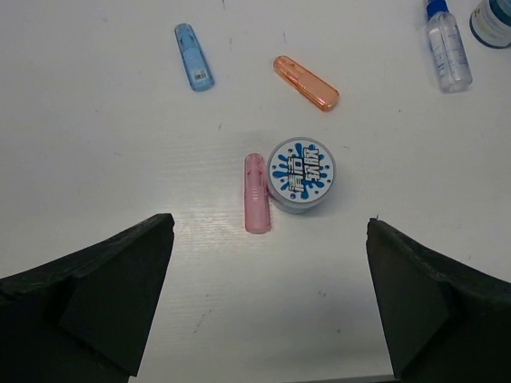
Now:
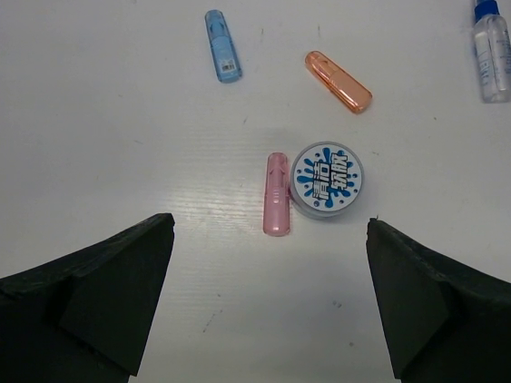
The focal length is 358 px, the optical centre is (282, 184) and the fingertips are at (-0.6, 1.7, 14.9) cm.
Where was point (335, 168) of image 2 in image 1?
[307, 161]
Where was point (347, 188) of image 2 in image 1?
[320, 179]
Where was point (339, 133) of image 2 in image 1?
[309, 130]
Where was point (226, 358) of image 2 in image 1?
[218, 356]
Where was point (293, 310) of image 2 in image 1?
[280, 303]
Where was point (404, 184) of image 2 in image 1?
[374, 173]
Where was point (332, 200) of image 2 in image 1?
[307, 191]
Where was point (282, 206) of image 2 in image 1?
[262, 204]
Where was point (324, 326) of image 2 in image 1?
[311, 316]
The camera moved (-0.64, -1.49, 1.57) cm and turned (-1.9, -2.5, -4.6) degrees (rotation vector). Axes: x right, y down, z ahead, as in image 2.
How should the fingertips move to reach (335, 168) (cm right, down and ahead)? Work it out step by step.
Match in image 1: (307, 161)
Lens distortion: small
With the camera's turn undone = (307, 161) rotated by (1.9, 2.5, 4.6) degrees = (325, 152)
Shift in y = 152 - 168 = -16 px
Pixels from centre = 152 - 184 = -32 px
Depth = (focal length * move down - pixels from centre * move ahead) / shift = (358 * (-1.49) - (-32) * 1.57) / (-16) = (-533.42 - (-50.24)) / (-16) = -483.18 / (-16) = 30.2 cm
Right of the camera = (x - centre x) * depth / focal length = (335 - 282) * 30.2 / 358 = 4.5 cm
Down from the camera = (y - centre y) * depth / focal length = (168 - 184) * 30.2 / 358 = -1.3 cm
Offset = (right, down, depth) - fingertips = (4.5, -1.3, 30.2) - (-0.6, 1.7, 14.9) = (5.1, -3.0, 15.3) cm
Would closing now pinch that exact spot? no
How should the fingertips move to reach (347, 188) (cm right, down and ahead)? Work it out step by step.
Match in image 1: (320, 179)
Lens distortion: small
With the camera's turn undone = (320, 179) rotated by (1.9, 2.5, 4.6) degrees = (337, 171)
Shift in y = 171 - 188 = -17 px
Pixels from centre = 171 - 184 = -13 px
Depth = (focal length * move down - pixels from centre * move ahead) / shift = (358 * (-1.49) - (-13) * 1.57) / (-17) = (-533.42 - (-20.41)) / (-17) = -513.01 / (-17) = 30.2 cm
Right of the camera = (x - centre x) * depth / focal length = (347 - 282) * 30.2 / 358 = 5.5 cm
Down from the camera = (y - centre y) * depth / focal length = (188 - 184) * 30.2 / 358 = 0.3 cm
Offset = (right, down, depth) - fingertips = (5.5, 0.3, 30.2) - (-0.6, 1.7, 14.9) = (6.1, -1.4, 15.3) cm
Would closing now pinch that exact spot? no
